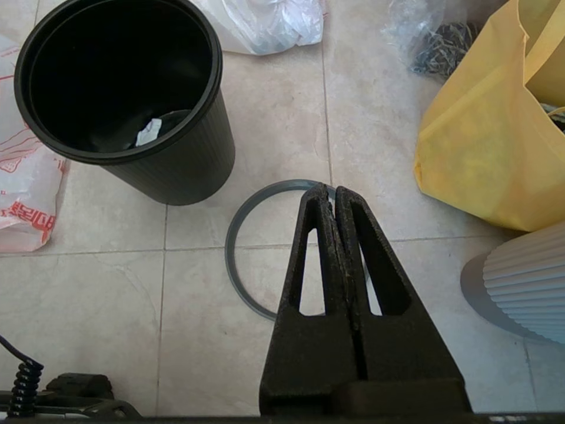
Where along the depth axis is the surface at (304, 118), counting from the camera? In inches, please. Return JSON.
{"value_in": 28.9}
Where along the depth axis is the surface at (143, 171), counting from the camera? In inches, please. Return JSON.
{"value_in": 19.6}
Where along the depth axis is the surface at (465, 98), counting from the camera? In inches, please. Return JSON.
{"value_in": 21.0}
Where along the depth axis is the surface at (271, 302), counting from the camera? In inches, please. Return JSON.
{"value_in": 25.6}
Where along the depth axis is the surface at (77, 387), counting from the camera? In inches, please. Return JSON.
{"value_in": 20.6}
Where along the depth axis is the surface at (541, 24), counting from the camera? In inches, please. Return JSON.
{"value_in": 16.5}
